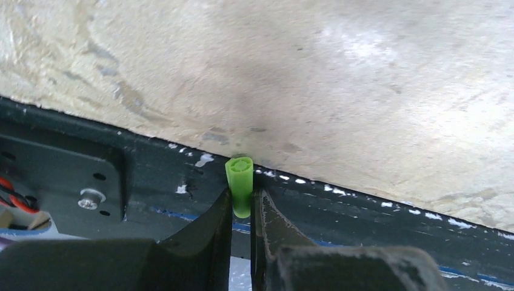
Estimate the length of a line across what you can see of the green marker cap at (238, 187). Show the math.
True size ≈ 1.2 cm
Edge pixels: (230, 189), (253, 186)
Apparent size = √((253 - 230)² + (189 - 186)²) = 23 px
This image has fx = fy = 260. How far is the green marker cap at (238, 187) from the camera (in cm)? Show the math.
Distance = focal length × true size / apparent size = 260 × 1.2 / 23 = 13.6 cm
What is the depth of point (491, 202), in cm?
15.0
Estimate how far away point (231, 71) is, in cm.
9.7
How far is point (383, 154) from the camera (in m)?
0.12
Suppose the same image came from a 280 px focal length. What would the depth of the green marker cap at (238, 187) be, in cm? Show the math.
Distance = focal length × true size / apparent size = 280 × 1.2 / 23 = 14.6 cm
